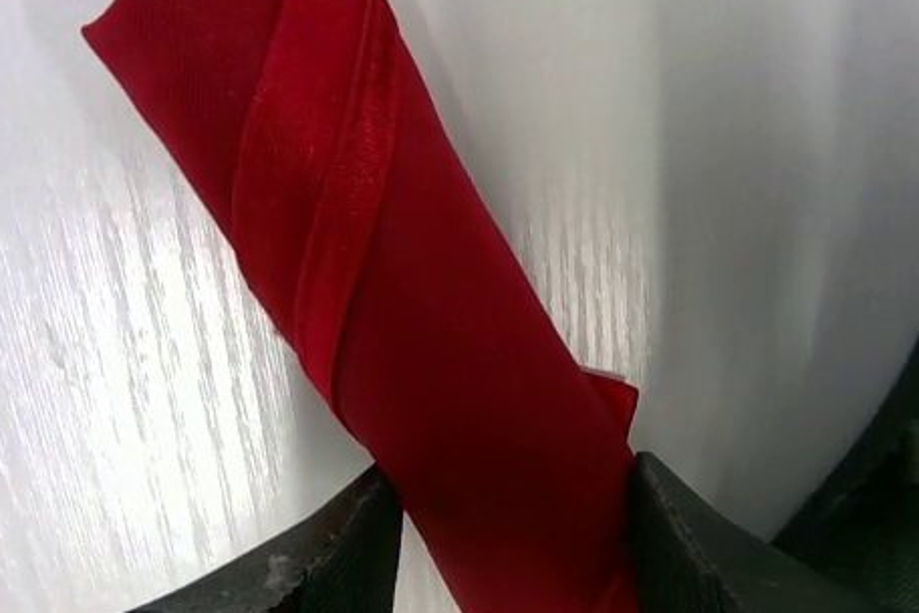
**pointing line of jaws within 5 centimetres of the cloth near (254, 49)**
No.

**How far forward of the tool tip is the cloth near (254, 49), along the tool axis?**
Depth-wise, along the approach, the cloth near (254, 49) lies in front of the fingers by 2.7 centimetres.

